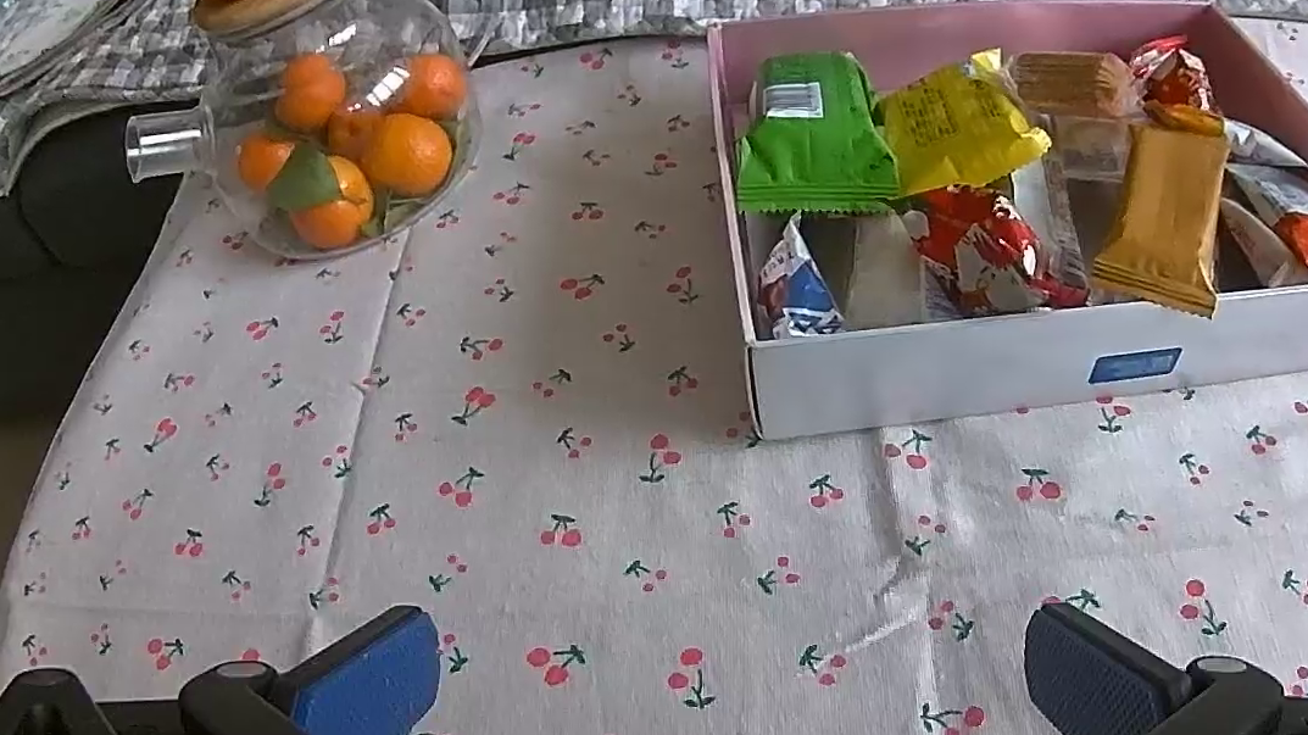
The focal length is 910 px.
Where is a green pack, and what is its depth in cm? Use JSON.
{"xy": [810, 152], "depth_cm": 30.3}
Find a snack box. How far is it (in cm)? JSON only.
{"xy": [1046, 356], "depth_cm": 26.4}
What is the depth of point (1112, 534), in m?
0.252
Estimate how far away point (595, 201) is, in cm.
37.9
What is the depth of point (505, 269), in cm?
36.1
